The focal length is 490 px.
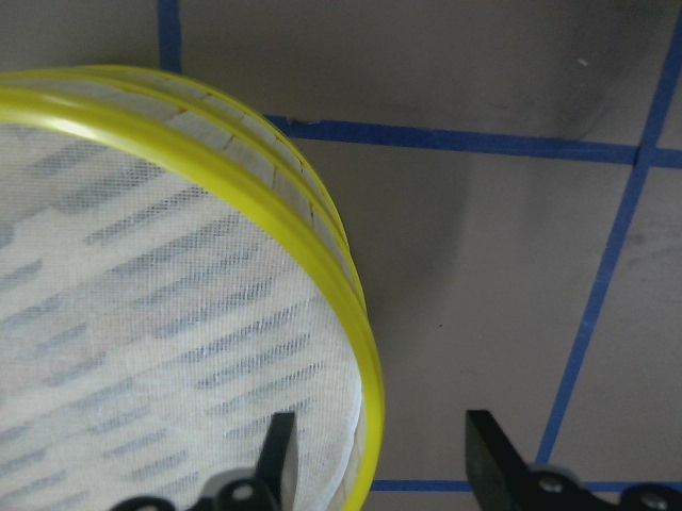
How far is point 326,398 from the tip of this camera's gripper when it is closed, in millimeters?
44

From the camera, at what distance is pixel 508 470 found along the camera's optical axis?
0.11 metres

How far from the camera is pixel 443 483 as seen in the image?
0.34 metres

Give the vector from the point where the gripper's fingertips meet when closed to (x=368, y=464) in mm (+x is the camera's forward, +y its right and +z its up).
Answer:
(24, -3, -19)

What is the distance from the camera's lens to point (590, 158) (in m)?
0.26

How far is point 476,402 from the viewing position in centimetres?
31.7

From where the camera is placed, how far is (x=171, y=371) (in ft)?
0.62

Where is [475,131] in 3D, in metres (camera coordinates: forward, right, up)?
(0.248, 0.065, 0.061)

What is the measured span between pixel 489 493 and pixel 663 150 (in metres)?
0.22

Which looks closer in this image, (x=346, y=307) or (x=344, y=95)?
(x=346, y=307)

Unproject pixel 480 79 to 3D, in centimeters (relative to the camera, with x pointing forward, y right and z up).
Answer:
(23.8, 6.4, 8.4)

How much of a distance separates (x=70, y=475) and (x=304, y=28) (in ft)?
0.72

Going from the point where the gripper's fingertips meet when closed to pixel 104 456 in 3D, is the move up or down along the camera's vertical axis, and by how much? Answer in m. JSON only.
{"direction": "down", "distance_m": 0.025}

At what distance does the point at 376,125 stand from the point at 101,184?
5.21 inches

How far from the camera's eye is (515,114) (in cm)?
24.6

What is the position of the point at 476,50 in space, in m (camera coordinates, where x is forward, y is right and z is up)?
(0.233, 0.061, 0.096)

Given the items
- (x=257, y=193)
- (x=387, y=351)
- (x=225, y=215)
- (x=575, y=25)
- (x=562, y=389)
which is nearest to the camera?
(x=257, y=193)

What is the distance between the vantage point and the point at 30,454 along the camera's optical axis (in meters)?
0.20

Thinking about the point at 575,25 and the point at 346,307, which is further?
the point at 575,25

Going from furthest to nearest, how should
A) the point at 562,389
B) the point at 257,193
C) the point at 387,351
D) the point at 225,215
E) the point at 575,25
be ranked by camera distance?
the point at 562,389 > the point at 387,351 > the point at 575,25 > the point at 225,215 > the point at 257,193

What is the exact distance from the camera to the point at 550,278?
28.4 centimetres

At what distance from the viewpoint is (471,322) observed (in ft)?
0.96

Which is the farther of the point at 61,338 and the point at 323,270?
the point at 61,338

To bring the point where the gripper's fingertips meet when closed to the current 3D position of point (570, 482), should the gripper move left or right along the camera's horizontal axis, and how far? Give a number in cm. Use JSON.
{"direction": "right", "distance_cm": 4.0}

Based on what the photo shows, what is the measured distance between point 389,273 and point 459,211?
5.1 cm

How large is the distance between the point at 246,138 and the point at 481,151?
136 millimetres

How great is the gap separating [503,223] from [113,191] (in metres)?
0.20
